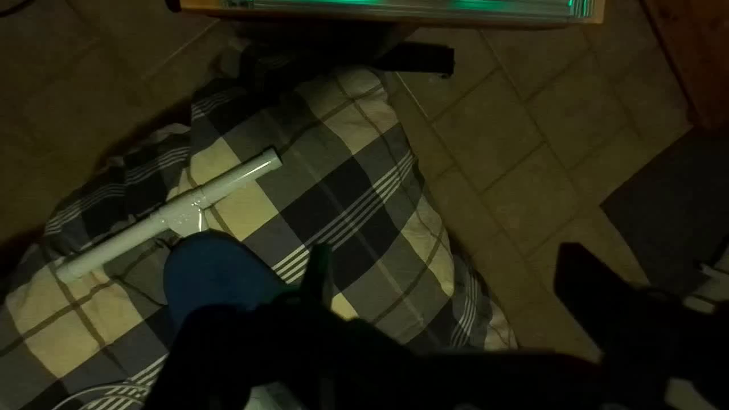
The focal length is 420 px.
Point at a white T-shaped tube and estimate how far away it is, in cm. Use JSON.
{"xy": [176, 211], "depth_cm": 60.4}
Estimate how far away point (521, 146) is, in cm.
139.8
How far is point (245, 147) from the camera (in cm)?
64.1
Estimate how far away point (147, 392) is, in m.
0.629
